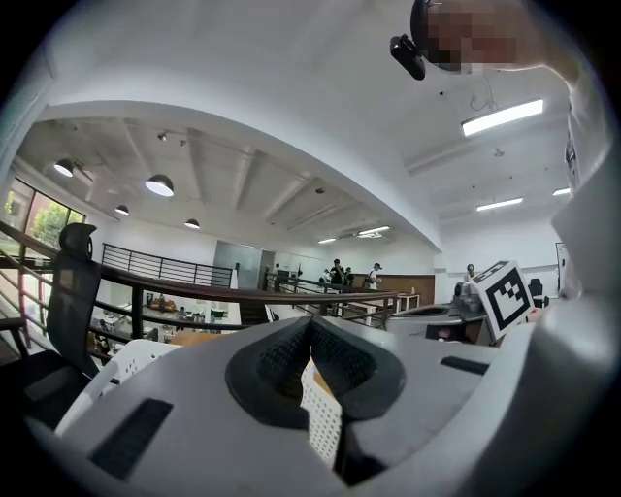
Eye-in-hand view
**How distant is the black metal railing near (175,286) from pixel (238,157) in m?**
3.86

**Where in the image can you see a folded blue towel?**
no folded blue towel in this image

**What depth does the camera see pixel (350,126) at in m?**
1.74

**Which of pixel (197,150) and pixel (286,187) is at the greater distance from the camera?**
pixel (286,187)

